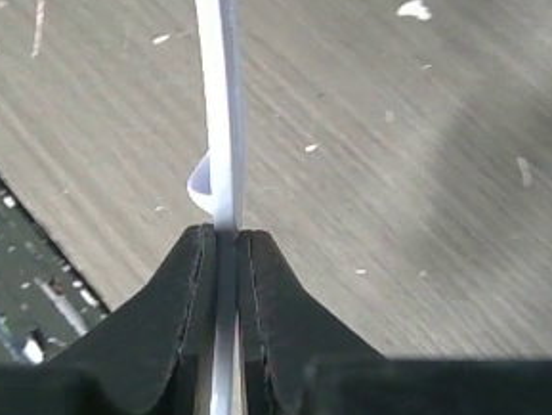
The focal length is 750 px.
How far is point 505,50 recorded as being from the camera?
0.242m

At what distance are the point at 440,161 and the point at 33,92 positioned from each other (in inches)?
7.56

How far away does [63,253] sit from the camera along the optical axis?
355mm

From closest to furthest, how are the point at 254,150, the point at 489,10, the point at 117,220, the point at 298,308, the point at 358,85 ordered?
the point at 298,308, the point at 489,10, the point at 358,85, the point at 254,150, the point at 117,220

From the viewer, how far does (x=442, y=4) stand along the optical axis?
248mm

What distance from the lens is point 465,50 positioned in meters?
0.248

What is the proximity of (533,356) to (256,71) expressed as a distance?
0.462 ft

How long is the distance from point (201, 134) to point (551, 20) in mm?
138

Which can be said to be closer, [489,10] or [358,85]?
[489,10]

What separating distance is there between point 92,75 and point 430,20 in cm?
15.1

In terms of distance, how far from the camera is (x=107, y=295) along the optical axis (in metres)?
0.346

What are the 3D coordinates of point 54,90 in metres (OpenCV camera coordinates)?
(-0.101, -0.053, 0.336)

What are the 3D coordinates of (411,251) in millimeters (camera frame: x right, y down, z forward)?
(48, 15, 272)

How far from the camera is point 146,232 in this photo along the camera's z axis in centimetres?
32.8

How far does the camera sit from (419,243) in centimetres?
27.1

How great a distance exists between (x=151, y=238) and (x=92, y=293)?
50 millimetres

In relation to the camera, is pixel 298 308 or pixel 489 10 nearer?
pixel 298 308

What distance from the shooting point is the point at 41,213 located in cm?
35.5

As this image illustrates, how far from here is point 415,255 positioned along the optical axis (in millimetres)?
272

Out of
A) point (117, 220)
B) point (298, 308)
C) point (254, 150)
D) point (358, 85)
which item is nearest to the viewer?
point (298, 308)

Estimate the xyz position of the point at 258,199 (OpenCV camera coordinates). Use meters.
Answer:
(-0.007, -0.003, 0.297)

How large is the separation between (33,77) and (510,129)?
21.4cm

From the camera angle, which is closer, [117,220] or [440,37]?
[440,37]
